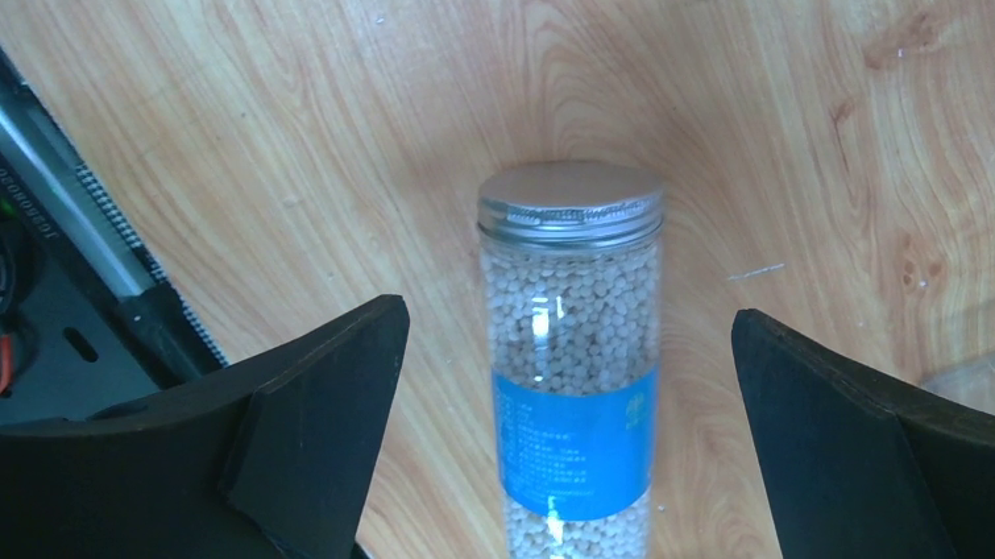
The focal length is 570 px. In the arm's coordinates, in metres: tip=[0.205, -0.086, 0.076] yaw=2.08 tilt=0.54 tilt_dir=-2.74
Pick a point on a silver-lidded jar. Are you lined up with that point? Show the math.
Silver-lidded jar: pixel (568, 212)
Spot straight below the gripper: (563, 298)
Offset right in the picture ~ 0.002 m
Offset up in the picture ~ 0.025 m
Picture right, in the arm's axes = (cos(yaw), sin(yaw)) = (cos(2.08), sin(2.08)) = (-0.487, 0.873)
Picture up, in the arm's axes = (-sin(yaw), cos(yaw)) = (-0.873, -0.487)
Move = offset right * picture right + offset up * picture up = 0.002 * (-0.487, 0.873) + 0.025 * (-0.873, -0.487) = (-0.023, -0.010) m
New position = tip + move = (0.205, -0.086) + (-0.023, -0.010) = (0.182, -0.096) m
Distance to move = sqrt((-0.023)**2 + (-0.010)**2) = 0.025 m
Lined up (within 0.02 m)? 0.025 >= 0.02, so no
